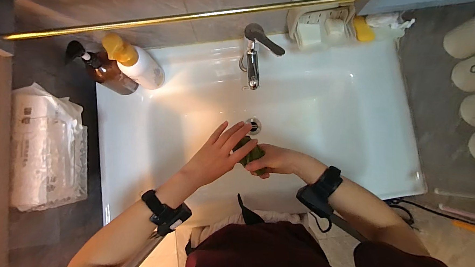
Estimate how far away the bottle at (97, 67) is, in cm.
52.3
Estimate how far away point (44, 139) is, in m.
0.407
